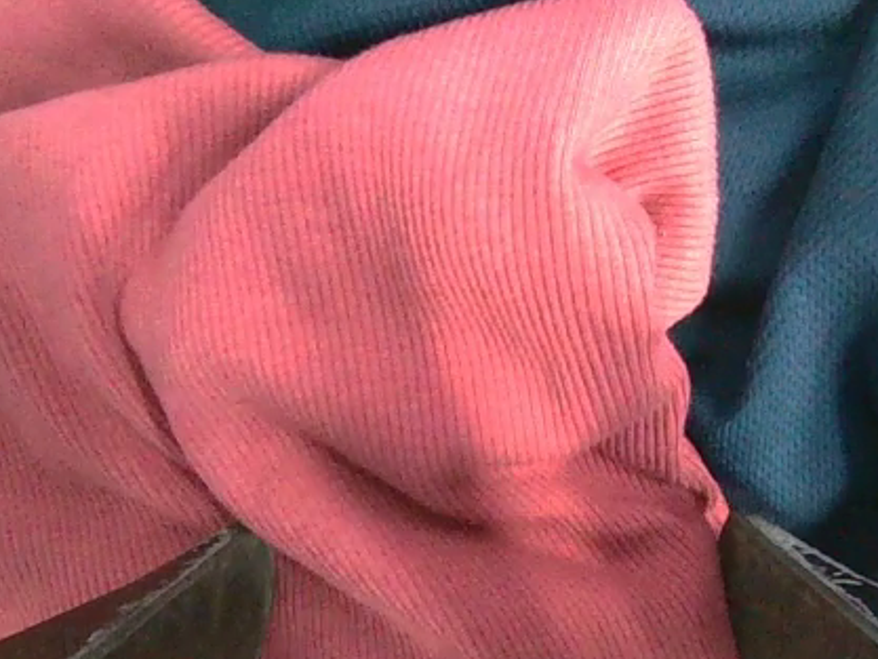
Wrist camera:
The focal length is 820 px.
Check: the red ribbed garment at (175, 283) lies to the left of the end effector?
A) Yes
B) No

A

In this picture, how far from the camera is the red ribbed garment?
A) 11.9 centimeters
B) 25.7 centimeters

A

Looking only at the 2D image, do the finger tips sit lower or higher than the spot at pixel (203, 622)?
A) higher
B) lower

A

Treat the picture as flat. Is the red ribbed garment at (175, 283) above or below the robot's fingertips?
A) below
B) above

B

